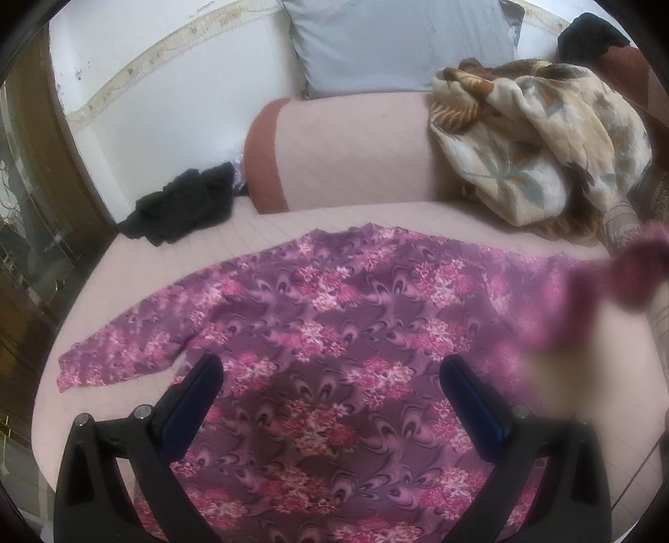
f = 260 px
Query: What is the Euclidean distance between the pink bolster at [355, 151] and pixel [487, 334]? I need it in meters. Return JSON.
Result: {"estimate_m": 0.392}
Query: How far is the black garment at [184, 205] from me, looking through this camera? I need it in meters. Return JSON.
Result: {"estimate_m": 0.477}
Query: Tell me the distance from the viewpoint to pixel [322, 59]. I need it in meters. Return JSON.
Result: {"estimate_m": 0.429}
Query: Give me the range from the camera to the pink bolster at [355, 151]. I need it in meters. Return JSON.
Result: {"estimate_m": 0.450}
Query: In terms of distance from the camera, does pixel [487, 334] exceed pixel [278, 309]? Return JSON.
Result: {"estimate": false}
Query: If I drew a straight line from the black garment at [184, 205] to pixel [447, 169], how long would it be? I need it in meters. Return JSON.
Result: {"estimate_m": 0.550}
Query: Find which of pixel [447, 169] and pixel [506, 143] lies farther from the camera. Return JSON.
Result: {"estimate": "pixel [447, 169]"}
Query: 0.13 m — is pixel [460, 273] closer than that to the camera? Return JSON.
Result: {"estimate": false}
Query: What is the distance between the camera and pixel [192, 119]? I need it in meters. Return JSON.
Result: {"estimate_m": 0.627}
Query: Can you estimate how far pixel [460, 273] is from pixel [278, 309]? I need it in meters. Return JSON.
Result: {"estimate_m": 0.231}
